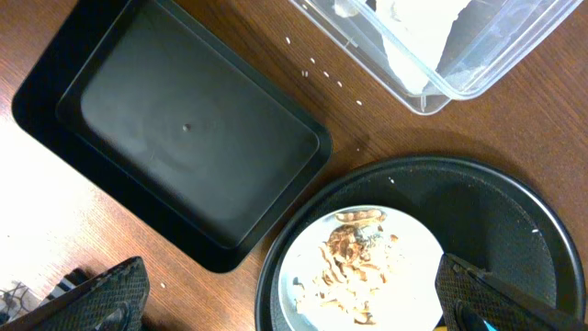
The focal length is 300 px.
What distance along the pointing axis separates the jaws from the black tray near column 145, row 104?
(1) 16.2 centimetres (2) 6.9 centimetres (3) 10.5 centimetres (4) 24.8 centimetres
(4)

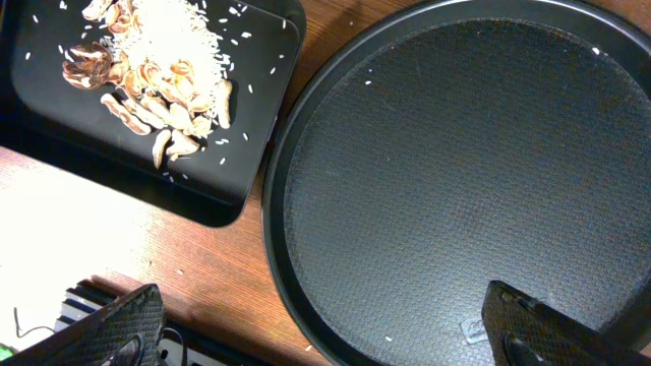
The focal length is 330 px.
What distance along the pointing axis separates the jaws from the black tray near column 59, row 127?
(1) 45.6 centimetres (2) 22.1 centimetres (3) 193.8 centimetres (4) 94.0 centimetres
(2)

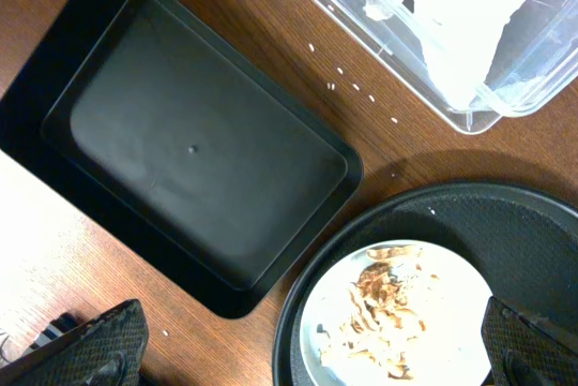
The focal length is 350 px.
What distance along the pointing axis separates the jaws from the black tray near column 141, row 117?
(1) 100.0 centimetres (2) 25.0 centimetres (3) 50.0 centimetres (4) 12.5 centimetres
(2)

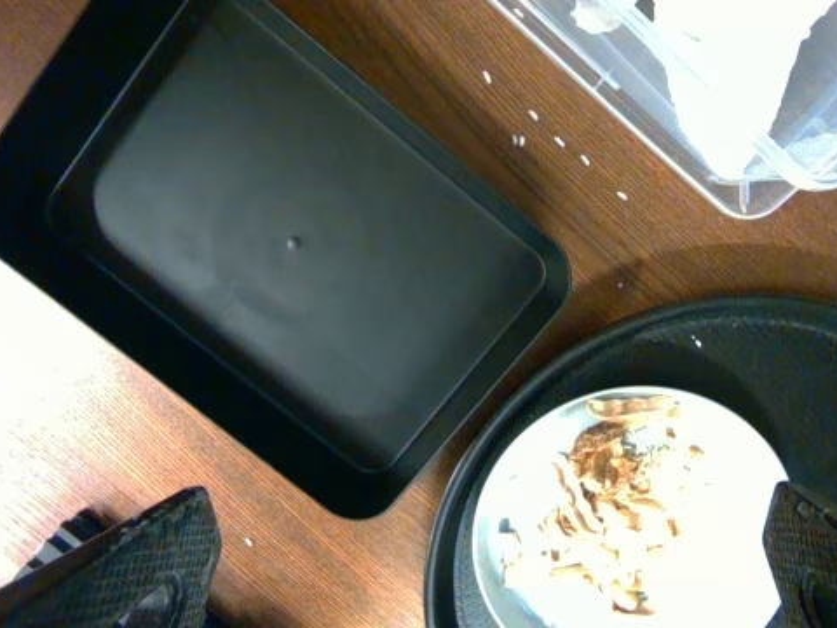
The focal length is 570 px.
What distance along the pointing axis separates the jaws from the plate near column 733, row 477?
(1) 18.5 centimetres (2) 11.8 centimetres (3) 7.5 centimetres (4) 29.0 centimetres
(1)

